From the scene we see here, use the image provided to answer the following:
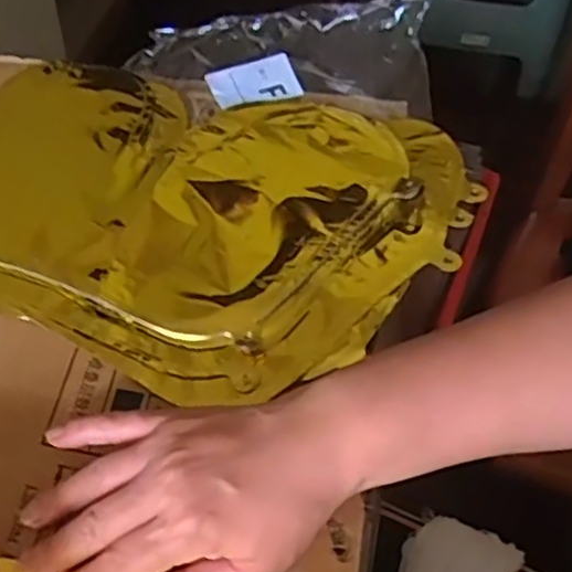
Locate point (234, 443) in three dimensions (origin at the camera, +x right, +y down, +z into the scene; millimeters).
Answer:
(-23, 70, 318)

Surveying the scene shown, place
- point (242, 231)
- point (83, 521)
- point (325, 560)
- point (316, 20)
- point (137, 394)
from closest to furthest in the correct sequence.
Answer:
point (83, 521), point (325, 560), point (137, 394), point (242, 231), point (316, 20)

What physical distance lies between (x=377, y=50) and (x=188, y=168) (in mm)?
180

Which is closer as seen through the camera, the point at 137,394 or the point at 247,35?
the point at 137,394

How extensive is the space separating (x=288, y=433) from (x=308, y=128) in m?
0.270

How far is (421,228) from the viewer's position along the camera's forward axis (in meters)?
0.474

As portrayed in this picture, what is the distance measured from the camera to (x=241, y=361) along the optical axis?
0.403 meters

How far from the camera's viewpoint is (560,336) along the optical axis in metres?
0.345

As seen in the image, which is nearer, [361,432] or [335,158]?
[361,432]

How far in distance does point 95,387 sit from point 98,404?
11 mm

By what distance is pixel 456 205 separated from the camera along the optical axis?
1.595ft

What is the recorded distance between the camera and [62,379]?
388mm

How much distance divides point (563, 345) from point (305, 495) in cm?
13.6

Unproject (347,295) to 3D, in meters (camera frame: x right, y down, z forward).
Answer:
(0.034, 0.006, 0.428)

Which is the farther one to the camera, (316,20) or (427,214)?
(316,20)

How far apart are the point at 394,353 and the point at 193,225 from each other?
6.64 inches

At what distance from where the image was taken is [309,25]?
1.937 ft

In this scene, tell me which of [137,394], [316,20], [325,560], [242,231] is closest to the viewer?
[325,560]

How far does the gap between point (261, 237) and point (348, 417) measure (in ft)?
0.519

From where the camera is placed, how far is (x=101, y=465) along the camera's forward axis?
0.326m

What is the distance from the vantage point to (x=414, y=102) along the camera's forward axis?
1.822 ft

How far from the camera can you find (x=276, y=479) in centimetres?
31.1

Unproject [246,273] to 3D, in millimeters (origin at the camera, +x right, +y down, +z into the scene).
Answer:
(-24, -7, 438)
